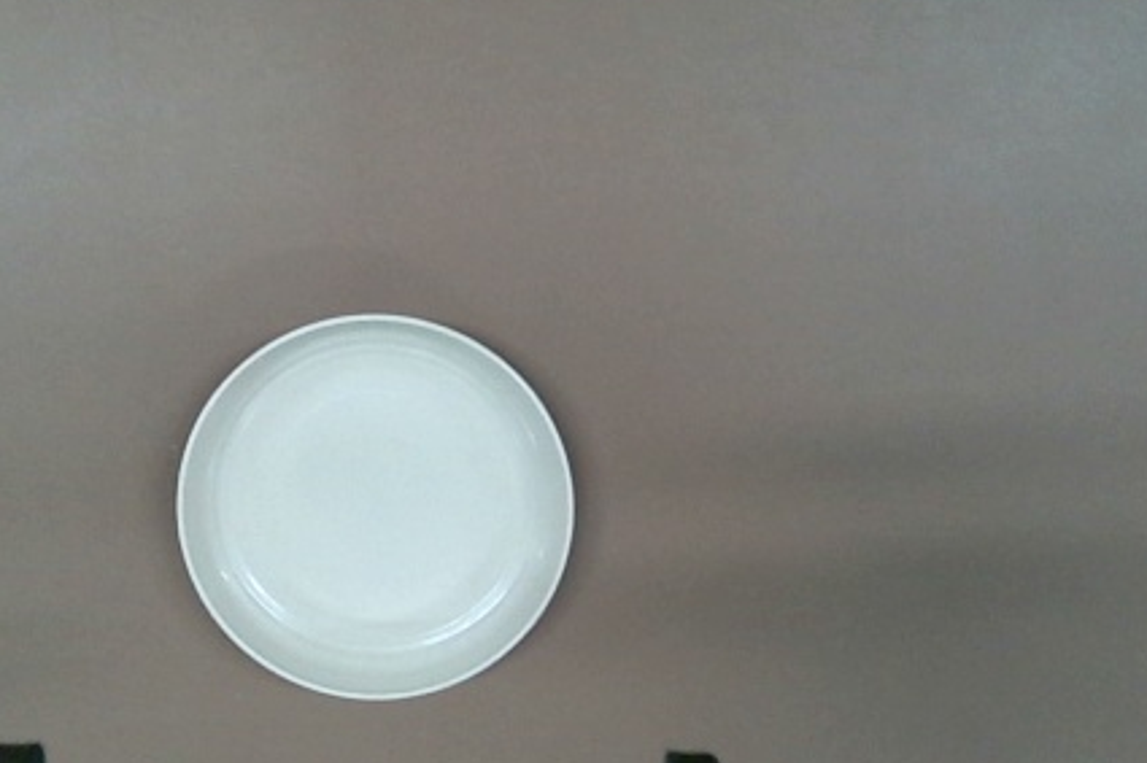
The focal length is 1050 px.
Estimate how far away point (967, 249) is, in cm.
52.1
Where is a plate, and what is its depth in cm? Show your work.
Position in the image: (376, 505)
Opposite edges: (179, 508), (573, 508)
Size in pixels = 573 − 179 = 394 px
Actual size ≈ 19.8 cm
Distance = focal length × actual size / size in pixels = 1050 × 19.8 / 394 = 52.8 cm
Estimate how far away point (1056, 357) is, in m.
0.528
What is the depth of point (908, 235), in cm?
52.0
